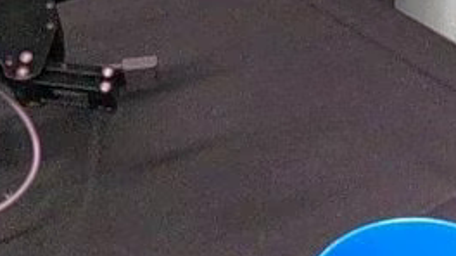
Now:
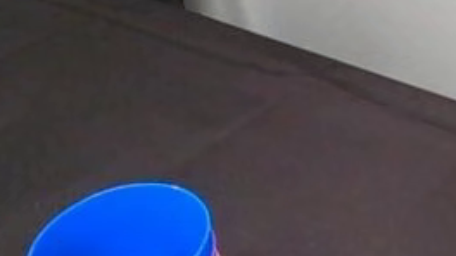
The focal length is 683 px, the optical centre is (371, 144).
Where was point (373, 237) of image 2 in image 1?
out of view
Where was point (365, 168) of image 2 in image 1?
out of view
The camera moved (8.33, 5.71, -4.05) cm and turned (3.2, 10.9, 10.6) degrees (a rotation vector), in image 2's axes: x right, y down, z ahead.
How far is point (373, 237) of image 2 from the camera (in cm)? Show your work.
In image 1: out of view, so can't triangulate
Depth by eye ≈ 38.1 cm
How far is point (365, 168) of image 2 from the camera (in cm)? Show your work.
In image 1: out of view, so can't triangulate
Depth by eye ≈ 43.3 cm
